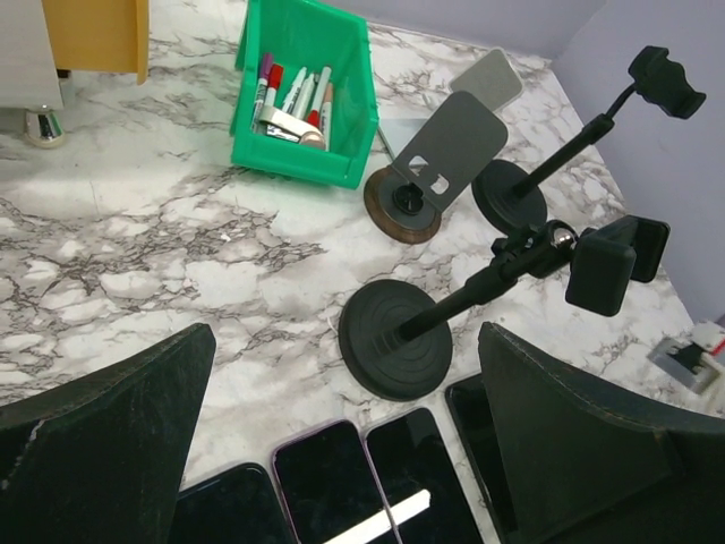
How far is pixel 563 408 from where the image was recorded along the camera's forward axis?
86 mm

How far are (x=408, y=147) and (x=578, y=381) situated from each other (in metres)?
0.353

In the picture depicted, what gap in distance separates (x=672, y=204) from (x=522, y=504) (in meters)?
0.738

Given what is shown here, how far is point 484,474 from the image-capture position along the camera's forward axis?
1.264 ft

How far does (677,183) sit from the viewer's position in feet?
2.203

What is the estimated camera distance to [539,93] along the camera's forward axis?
73.5 centimetres

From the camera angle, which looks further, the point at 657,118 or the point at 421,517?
the point at 657,118

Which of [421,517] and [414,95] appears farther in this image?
[414,95]

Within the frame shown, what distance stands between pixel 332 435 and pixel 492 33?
0.673 m

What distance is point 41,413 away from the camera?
0.075m

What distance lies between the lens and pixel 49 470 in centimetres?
7.1

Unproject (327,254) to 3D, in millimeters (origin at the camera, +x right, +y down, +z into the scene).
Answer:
(-36, -22, 416)

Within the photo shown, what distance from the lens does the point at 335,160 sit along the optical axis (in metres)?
0.408

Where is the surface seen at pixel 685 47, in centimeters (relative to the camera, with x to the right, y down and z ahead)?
(46.9, -33.8, 64.4)

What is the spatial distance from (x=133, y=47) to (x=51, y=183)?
0.452 ft

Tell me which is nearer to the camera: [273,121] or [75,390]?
[75,390]

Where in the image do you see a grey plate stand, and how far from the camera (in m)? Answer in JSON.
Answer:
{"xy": [453, 147], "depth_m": 0.408}

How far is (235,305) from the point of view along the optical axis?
35.6cm
